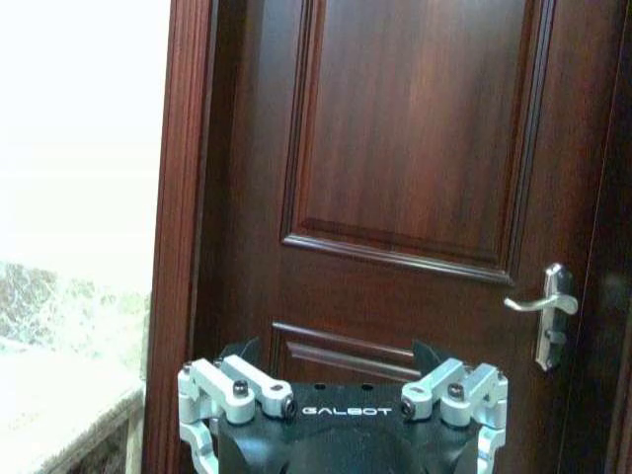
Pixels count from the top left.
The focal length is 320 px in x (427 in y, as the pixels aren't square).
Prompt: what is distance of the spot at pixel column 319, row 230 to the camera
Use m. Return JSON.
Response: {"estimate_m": 0.616}

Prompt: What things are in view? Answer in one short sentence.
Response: A dark wooden door with a metal handle, a door frame, a white wall, a stone-like ledge and a robot gripper are in view.

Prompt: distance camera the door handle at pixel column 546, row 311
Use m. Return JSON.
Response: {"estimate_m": 0.556}

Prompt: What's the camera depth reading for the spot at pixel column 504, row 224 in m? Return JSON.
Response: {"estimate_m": 0.575}

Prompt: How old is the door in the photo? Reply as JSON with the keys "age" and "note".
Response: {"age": null, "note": "The door's age can't be told from the photo."}

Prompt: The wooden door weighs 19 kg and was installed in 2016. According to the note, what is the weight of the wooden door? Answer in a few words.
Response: 19 kg

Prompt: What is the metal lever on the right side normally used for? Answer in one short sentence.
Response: It is normally used to open and close the door.

